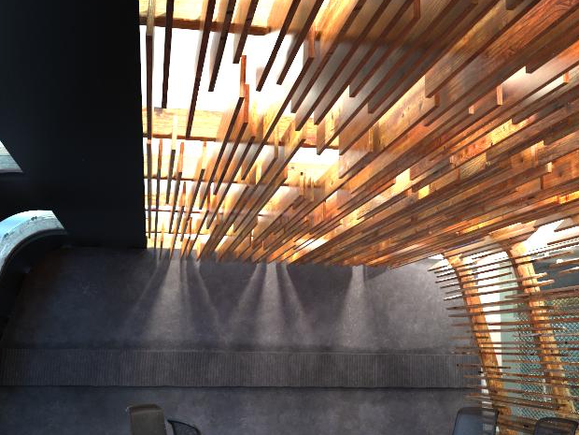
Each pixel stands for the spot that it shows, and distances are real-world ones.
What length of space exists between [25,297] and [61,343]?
2.47 feet

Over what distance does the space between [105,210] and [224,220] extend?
1.20 meters

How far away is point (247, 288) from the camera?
11.5 m

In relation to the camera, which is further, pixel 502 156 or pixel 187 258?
pixel 187 258

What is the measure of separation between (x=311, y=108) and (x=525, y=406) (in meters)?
6.06

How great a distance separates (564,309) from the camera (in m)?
10.00

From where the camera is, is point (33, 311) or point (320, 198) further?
point (33, 311)

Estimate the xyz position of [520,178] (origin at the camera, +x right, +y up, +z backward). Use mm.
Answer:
(1580, 267, -5531)

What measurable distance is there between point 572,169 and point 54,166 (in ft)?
11.8

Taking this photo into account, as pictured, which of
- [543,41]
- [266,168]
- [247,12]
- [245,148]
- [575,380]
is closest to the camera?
[247,12]

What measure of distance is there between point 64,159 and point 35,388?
5.99m

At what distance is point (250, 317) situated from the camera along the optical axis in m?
11.4

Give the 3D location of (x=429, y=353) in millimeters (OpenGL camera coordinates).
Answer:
(1978, -1898, -11731)

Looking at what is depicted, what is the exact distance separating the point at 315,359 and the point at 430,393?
1714 mm

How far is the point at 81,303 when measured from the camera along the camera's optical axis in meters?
11.1

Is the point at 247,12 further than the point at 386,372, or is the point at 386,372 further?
the point at 386,372

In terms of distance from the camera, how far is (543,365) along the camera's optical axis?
28.0 feet

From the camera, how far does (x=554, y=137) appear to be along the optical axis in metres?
4.33

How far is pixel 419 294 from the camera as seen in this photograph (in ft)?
38.8

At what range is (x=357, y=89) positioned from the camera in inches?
140

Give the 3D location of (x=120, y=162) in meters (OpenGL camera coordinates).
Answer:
(-1.17, 0.39, -5.72)

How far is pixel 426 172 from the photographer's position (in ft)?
17.6

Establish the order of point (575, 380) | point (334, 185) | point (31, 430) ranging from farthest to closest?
1. point (31, 430)
2. point (575, 380)
3. point (334, 185)
